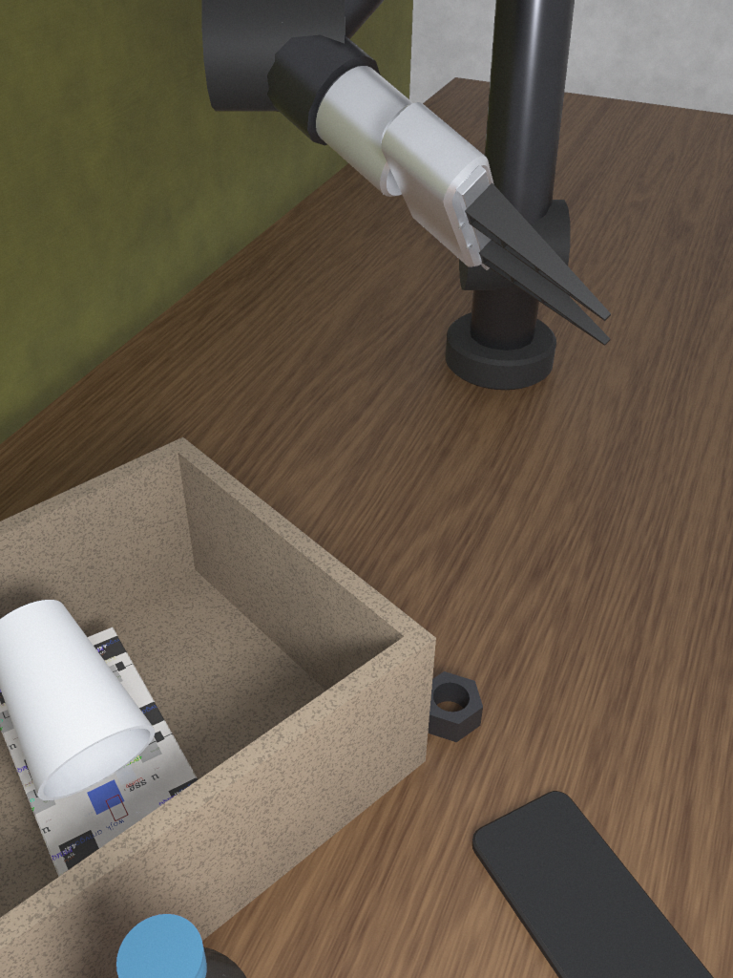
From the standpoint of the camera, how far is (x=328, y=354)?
39.69 inches

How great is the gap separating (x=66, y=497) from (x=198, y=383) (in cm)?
34.9

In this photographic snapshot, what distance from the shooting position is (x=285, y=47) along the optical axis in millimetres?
623

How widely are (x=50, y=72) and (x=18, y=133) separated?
0.07 meters

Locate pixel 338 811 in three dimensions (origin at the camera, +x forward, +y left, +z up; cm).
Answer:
(56.2, 1.7, -19.3)

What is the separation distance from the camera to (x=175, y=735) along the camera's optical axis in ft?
2.05

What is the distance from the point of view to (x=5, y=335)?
0.98 meters

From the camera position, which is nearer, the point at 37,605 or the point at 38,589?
the point at 37,605

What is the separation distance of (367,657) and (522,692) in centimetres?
13.7

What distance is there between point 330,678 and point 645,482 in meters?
0.37

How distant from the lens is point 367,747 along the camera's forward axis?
54.8 cm

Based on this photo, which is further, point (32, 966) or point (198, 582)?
point (198, 582)

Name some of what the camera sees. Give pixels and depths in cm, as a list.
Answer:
- nut (460,695): 64.5 cm

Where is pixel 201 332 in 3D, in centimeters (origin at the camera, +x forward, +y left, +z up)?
(104.1, 18.3, 17.3)

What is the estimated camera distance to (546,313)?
1.08m

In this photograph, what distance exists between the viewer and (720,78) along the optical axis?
2482mm

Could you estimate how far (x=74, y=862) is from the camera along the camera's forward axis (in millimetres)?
513

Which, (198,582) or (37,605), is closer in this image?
(37,605)
